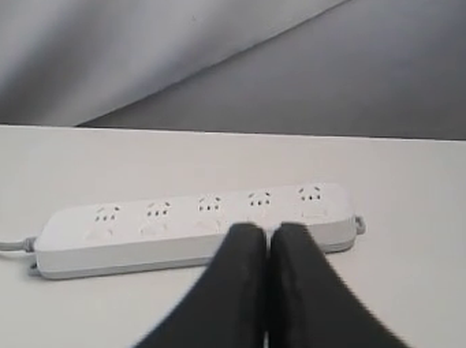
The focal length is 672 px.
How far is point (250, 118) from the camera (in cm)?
101.8
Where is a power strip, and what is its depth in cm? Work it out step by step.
Position in the image: (189, 225)
Endpoints: (35, 246), (356, 214)
Apparent span = sqrt((356 - 35)^2 + (246 - 214)^2) = 323 px
Actual span: about 24.6 cm
Distance from the camera = focal length * actual span / apparent span = 672 * 24.6 / 323 = 51.2 cm
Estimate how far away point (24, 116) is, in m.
1.111
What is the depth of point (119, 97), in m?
1.054
